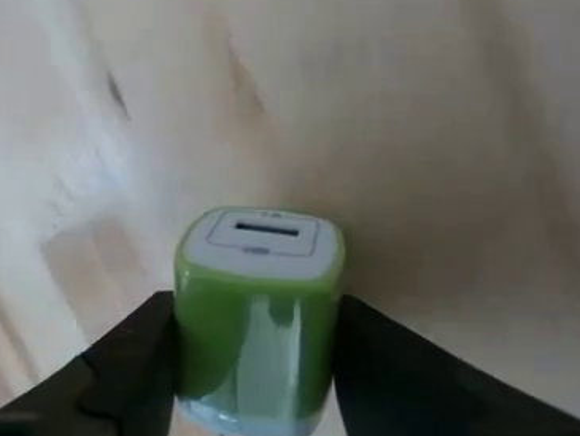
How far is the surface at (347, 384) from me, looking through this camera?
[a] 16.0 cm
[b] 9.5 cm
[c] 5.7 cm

[b] 9.5 cm

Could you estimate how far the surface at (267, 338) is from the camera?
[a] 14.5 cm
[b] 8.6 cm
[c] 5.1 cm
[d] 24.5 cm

[b] 8.6 cm

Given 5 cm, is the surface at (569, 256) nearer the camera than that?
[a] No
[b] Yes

[a] No

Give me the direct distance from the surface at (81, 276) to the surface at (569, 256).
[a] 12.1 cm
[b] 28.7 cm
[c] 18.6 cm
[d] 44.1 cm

[a] 12.1 cm

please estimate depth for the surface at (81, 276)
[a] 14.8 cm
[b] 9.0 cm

[a] 14.8 cm

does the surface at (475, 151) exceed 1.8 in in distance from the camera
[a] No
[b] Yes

[b] Yes

